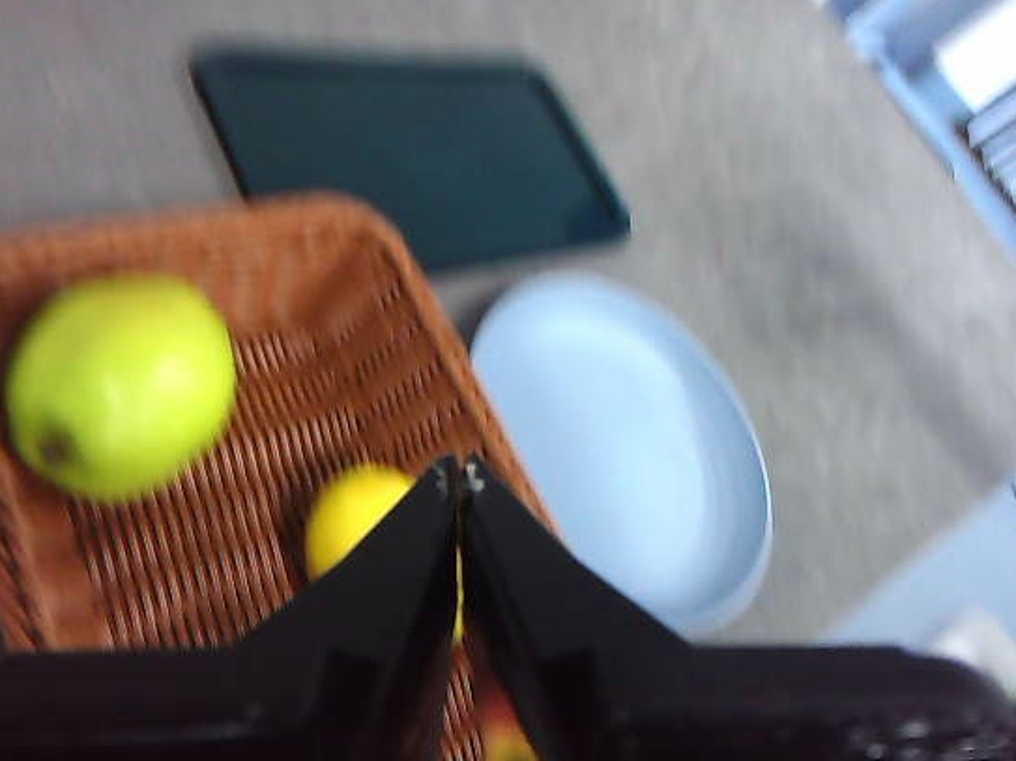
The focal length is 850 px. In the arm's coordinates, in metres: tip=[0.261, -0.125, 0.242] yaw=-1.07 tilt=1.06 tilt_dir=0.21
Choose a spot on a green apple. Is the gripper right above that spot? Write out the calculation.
Green apple: pixel (118, 382)
Going straight down, the gripper lands at: (154, 741)
Gap right in the image ≈ -0.046 m
Gap up in the image ≈ 0.090 m
Image right, in the arm's axes = (cos(yaw), sin(yaw)) = (cos(-1.07), sin(-1.07)) = (0.480, -0.877)
Image up, in the arm's axes = (-sin(yaw), cos(yaw)) = (0.877, 0.480)
Move = gap right * image right + gap up * image up = -0.046 * (0.480, -0.877) + 0.090 * (0.877, 0.480) = (0.057, 0.084) m
Target = tip + move = (0.261, -0.125) + (0.057, 0.084) = (0.318, -0.041) m
Length of the move = sqrt(0.057^2 + 0.084^2) = 0.102 m
Lined up (within 0.02 m)? 0.102 >= 0.02, so no
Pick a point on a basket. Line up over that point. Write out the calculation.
Basket: pixel (356, 373)
Going straight down, the gripper lands at: (154, 741)
Gap right in the image ≈ 0.056 m
Gap up in the image ≈ 0.157 m
Image right, in the arm's axes = (cos(yaw), sin(yaw)) = (cos(-1.07), sin(-1.07)) = (0.480, -0.877)
Image up, in the arm's axes = (-sin(yaw), cos(yaw)) = (0.877, 0.480)
Move = gap right * image right + gap up * image up = 0.056 * (0.480, -0.877) + 0.157 * (0.877, 0.480) = (0.165, 0.026) m
Target = tip + move = (0.261, -0.125) + (0.165, 0.026) = (0.426, -0.099) m
Length of the move = sqrt(0.165^2 + 0.026^2) = 0.167 m
Lined up before the move (within 0.02 m)? 0.167 >= 0.02, so no
